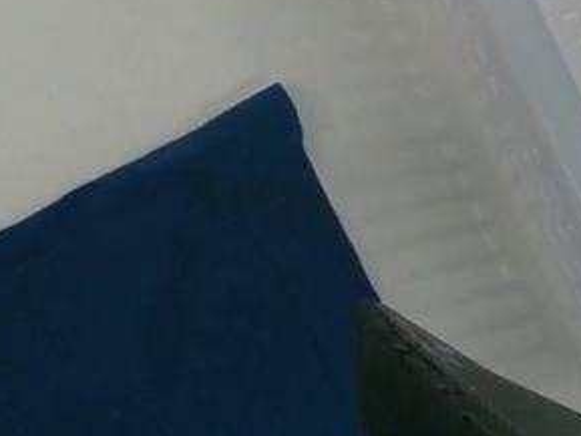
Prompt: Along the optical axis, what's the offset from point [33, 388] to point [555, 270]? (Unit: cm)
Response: The difference in camera distance, point [555, 270] minus point [33, 388], is 4.0 centimeters.

